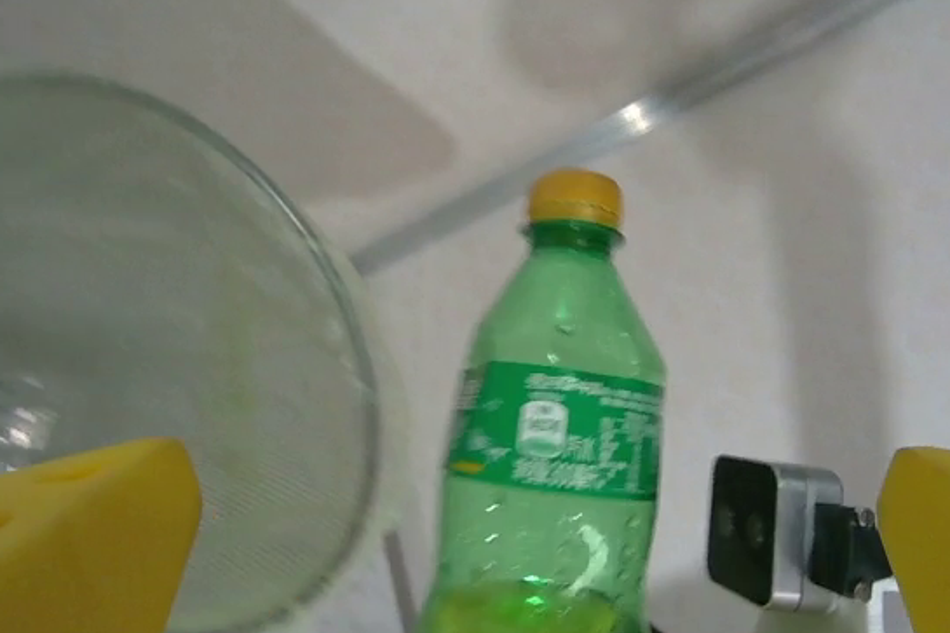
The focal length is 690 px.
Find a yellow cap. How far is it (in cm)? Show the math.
Position in the image: (565, 194)
Endpoints: (530, 194), (621, 200)
Apparent size = √((621 − 530)² + (200 − 194)²) = 91 px
Physical size ≈ 2.9 cm
Depth = focal length × physical size / apparent size = 690 × 2.9 / 91 = 22.0 cm
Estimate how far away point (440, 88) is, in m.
0.717
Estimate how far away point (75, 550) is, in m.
0.072
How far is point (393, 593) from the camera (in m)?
0.788
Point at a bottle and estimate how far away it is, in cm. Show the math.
Position in the image: (551, 473)
Endpoints: (452, 426), (659, 435)
Apparent size = √((659 − 452)² + (435 − 426)²) = 207 px
Physical size ≈ 5.8 cm
Depth = focal length × physical size / apparent size = 690 × 5.8 / 207 = 19.3 cm
